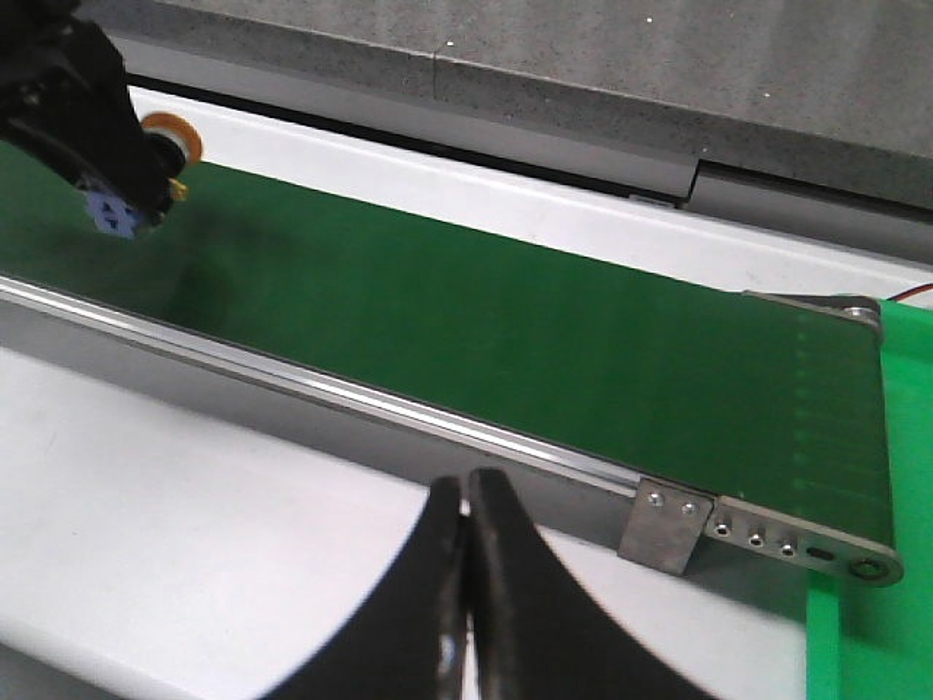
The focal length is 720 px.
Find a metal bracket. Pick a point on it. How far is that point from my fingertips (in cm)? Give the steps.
Where the fingertips would meet: at (480, 530), depth ≈ 11.7 cm
Metal bracket: at (668, 516), depth ≈ 34.1 cm
Forward = object depth - fingertip depth = 34.1 - 11.7 = 22.4 cm
Right of the fingertips ≈ 9.5 cm
Down from the fingertips ≈ 5.5 cm
Straight-line distance = √(forward² + right² + down²) = √(22.4² + 9.5² + 5.5²) = 24.9 cm
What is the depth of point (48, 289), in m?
0.401
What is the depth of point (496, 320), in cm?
40.2
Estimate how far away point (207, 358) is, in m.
0.386
